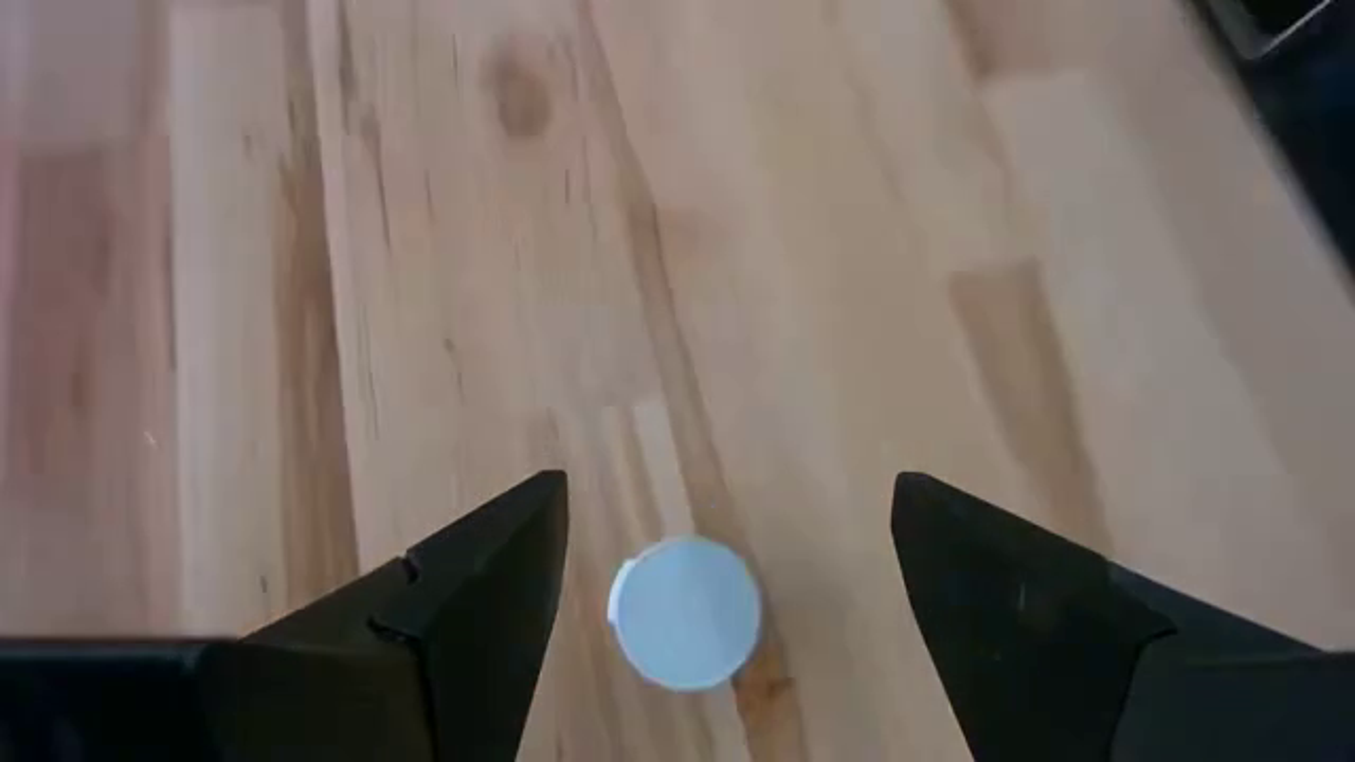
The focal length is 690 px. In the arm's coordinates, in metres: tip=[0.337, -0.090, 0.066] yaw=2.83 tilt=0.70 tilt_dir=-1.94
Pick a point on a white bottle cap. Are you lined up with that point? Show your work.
White bottle cap: at (687, 614)
Where the gripper would land if lowered straight down: (706, 559)
Offset right in the picture ≈ -0.008 m
Offset up in the picture ≈ -0.016 m
Picture right, in the arm's axes = (cos(yaw), sin(yaw)) = (cos(2.83), sin(2.83)) = (-0.952, 0.307)
Picture up, in the arm's axes = (-sin(yaw), cos(yaw)) = (-0.307, -0.952)
Move = offset right × picture right + offset up × picture up = -0.008 × (-0.952, 0.307) + (-0.016) × (-0.307, -0.952) = (0.013, 0.013) m
Target = tip + move = (0.337, -0.090) + (0.013, 0.013) = (0.350, -0.077) m
Length of the move = √(0.013² + 0.013²) = 0.018 m
Lined up (within 0.02 m)? 0.018 < 0.02, so yes
